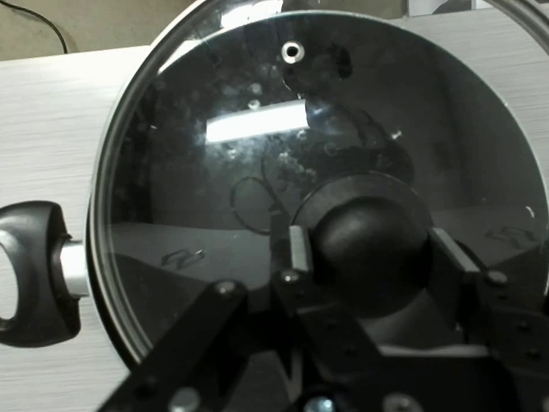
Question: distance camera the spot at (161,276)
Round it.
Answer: Around 22 centimetres

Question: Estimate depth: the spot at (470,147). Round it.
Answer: Around 19 centimetres

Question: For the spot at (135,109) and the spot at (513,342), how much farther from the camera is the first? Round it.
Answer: Around 11 centimetres

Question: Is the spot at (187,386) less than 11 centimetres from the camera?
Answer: Yes

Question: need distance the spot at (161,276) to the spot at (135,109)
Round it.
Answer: Around 8 centimetres

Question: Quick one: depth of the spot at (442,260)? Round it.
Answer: Around 15 centimetres

